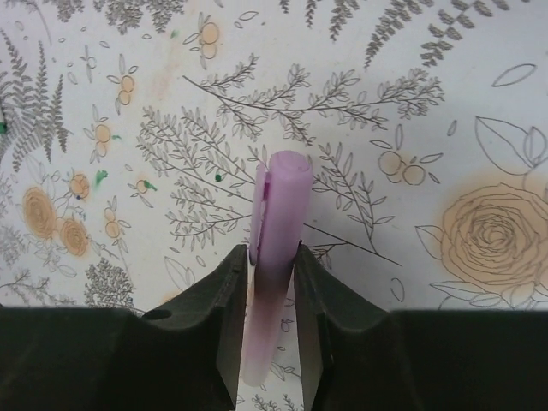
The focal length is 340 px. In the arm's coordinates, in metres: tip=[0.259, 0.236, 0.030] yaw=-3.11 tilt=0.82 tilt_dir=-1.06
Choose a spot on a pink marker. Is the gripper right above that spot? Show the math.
Pink marker: pixel (282, 187)
Where the gripper would land: (271, 252)
Offset right in the picture ≈ 0.016 m
Offset up in the picture ≈ 0.032 m
Picture right, in the arm's axes = (cos(yaw), sin(yaw)) = (cos(-3.11), sin(-3.11)) = (-1.000, -0.032)
Picture up, in the arm's axes = (-sin(yaw), cos(yaw)) = (0.032, -1.000)
Move = offset right · picture right + offset up · picture up = 0.016 · (-1.000, -0.032) + 0.032 · (0.032, -1.000) = (-0.015, -0.033) m
New position = tip + move = (0.259, 0.236) + (-0.015, -0.033) = (0.244, 0.203) m
Length of the move = √((-0.015)² + (-0.033)²) = 0.036 m
Lined up (within 0.02 m)? 0.036 ≥ 0.02, so no
